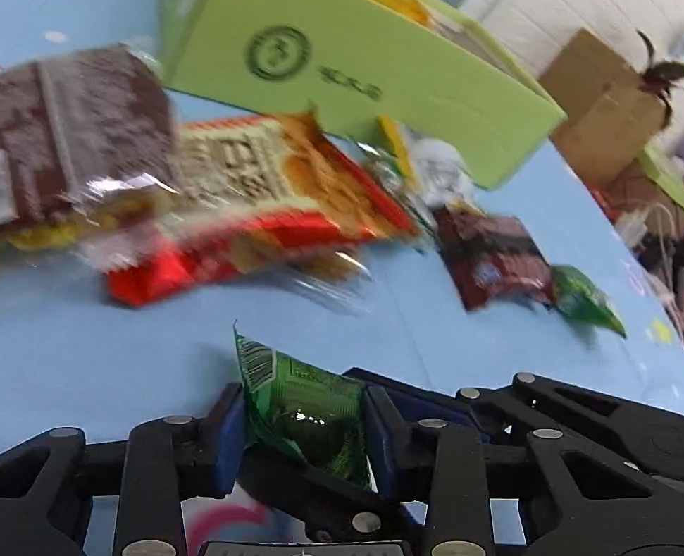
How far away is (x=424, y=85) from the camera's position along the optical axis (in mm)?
316

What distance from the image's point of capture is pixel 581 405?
170mm

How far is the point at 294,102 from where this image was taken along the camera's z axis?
29.9 cm

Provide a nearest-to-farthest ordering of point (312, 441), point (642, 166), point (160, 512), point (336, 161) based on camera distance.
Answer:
point (160, 512) < point (312, 441) < point (336, 161) < point (642, 166)

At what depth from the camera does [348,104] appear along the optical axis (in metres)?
0.312

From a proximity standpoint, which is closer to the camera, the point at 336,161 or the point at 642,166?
the point at 336,161

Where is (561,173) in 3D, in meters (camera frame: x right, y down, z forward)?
(0.283, -0.133, 0.624)

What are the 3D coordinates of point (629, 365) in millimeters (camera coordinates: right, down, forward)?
(239, 71, 385)

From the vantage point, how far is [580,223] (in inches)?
21.18

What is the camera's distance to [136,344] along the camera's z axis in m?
0.164

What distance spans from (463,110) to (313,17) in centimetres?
13.1

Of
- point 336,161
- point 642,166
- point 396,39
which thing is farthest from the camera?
point 642,166

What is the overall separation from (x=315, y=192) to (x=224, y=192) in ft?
0.112

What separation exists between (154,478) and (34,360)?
89 millimetres

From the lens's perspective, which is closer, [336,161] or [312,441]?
[312,441]

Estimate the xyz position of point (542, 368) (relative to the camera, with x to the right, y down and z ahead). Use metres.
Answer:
(0.122, 0.054, 0.300)

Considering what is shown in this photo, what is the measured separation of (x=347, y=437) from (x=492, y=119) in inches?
11.41

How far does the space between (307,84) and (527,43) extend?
826mm

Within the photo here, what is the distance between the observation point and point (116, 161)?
148mm

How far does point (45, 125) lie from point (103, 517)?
0.122 m

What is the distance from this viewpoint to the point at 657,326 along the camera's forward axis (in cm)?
49.9

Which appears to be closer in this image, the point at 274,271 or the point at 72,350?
the point at 72,350

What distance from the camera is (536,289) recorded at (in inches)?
12.30
